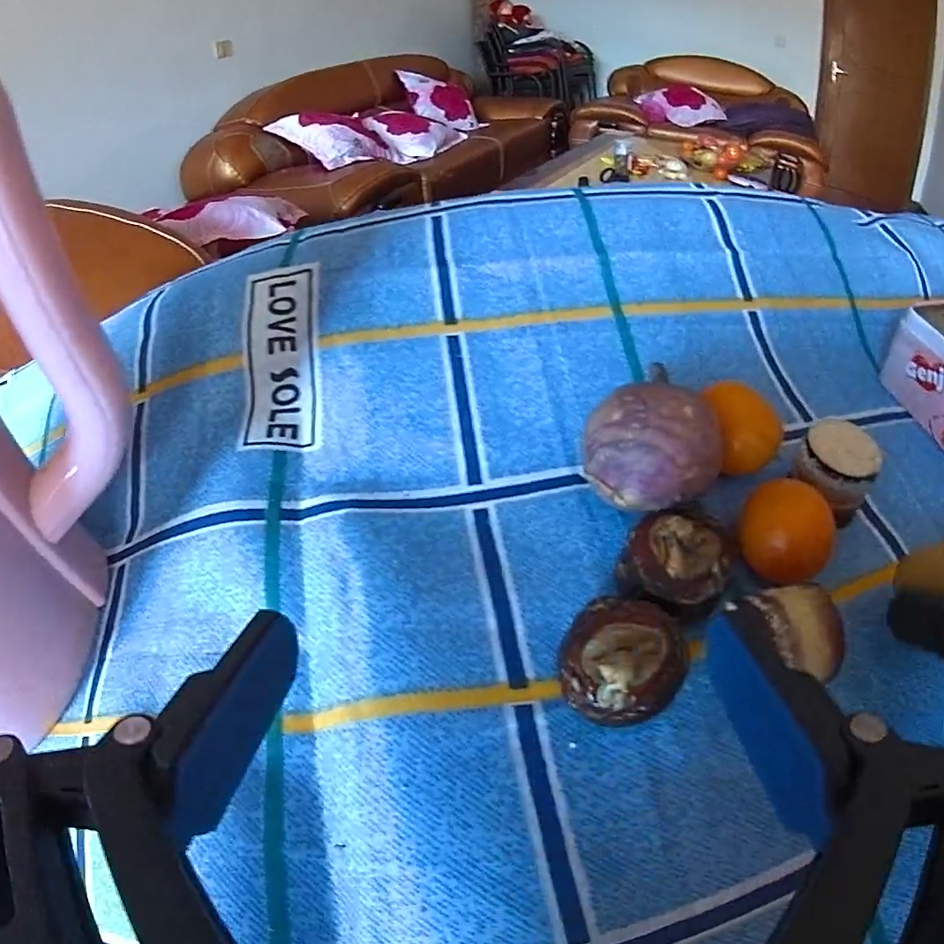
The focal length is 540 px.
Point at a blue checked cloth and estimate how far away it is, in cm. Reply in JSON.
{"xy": [473, 842], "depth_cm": 11.2}
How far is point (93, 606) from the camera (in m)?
0.165
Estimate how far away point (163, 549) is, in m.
0.179
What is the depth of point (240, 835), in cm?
11.1
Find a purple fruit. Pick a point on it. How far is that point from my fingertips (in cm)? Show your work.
Where the fingertips would meet: at (498, 608), depth ≈ 13.1 cm
Purple fruit: at (655, 435), depth ≈ 16.3 cm
Ahead = object depth − fingertip depth = 16.3 − 13.1 = 3.2 cm
Right of the fingertips ≈ 4.9 cm
Down from the fingertips ≈ -4.5 cm
Total distance = √(ahead² + right² + down²) = √(3.2² + 4.9² + (-4.5)²) = 7.4 cm
